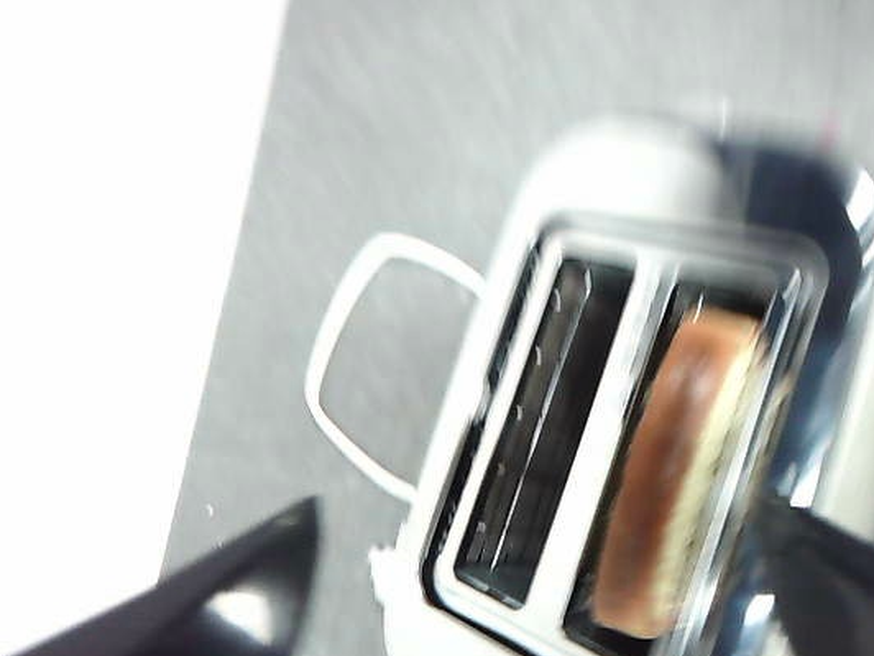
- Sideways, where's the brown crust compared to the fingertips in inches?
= 2.0 to the right
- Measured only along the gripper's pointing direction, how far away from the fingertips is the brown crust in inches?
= 4.5
